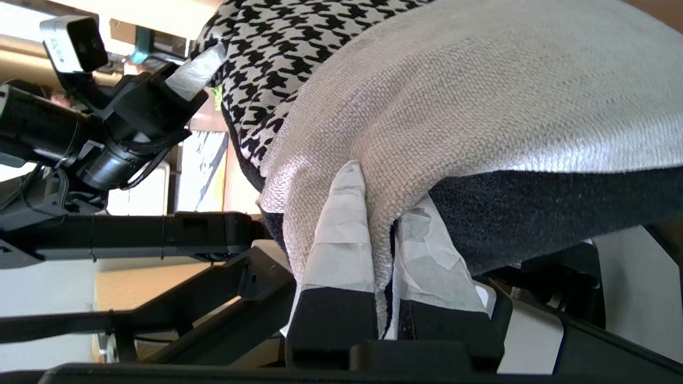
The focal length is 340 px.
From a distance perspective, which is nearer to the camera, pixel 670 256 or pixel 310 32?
pixel 310 32

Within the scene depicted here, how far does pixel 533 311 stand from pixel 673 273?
179 mm

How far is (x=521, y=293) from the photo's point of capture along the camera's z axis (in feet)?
1.731

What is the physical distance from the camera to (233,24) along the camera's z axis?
12.18 inches

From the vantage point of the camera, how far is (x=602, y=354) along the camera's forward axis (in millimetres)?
418

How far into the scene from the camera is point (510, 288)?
54.8 cm

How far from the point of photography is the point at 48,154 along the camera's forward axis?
34.4 cm

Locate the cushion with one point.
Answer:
[453, 96]

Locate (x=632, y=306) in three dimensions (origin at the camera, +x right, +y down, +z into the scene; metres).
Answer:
(0.403, 0.158, 0.465)

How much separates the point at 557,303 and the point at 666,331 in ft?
0.415

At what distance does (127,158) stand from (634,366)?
61.2 centimetres

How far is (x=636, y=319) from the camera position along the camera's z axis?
0.457m

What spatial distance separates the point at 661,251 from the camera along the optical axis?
0.462 metres

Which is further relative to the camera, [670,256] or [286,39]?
[670,256]

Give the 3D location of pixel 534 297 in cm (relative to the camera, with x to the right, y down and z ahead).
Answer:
(30.8, 16.7, 53.6)

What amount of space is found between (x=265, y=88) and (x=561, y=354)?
49.4 cm

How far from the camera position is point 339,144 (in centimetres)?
14.8
